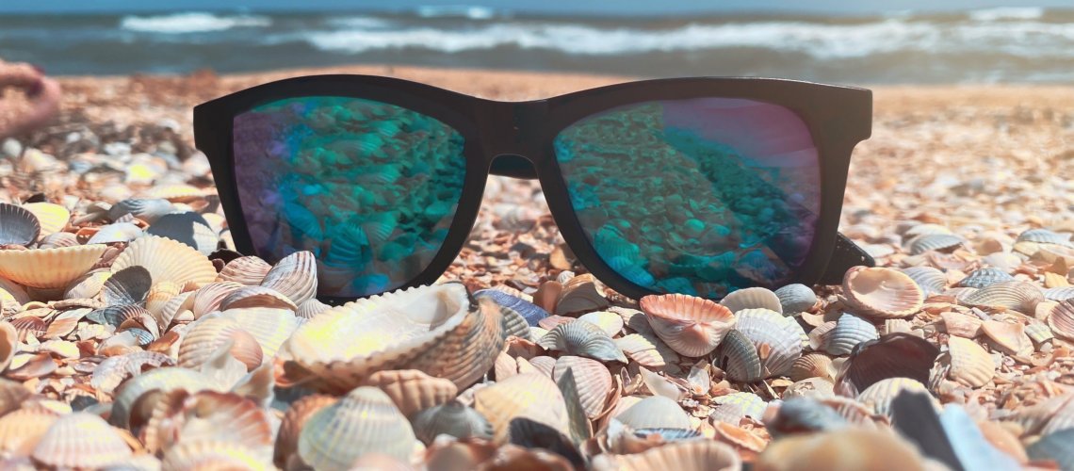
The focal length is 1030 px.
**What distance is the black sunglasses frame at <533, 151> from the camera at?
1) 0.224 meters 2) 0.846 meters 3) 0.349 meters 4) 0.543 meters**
1) 0.224 meters

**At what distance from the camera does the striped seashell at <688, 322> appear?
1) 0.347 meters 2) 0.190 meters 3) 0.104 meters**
2) 0.190 meters

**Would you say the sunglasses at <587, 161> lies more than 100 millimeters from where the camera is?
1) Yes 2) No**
1) Yes

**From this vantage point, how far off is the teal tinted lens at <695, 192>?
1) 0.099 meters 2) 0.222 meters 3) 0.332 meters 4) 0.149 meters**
2) 0.222 meters

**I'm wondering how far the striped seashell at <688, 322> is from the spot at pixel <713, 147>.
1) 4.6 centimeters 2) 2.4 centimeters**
1) 4.6 centimeters

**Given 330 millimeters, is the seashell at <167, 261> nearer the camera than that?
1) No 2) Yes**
2) Yes

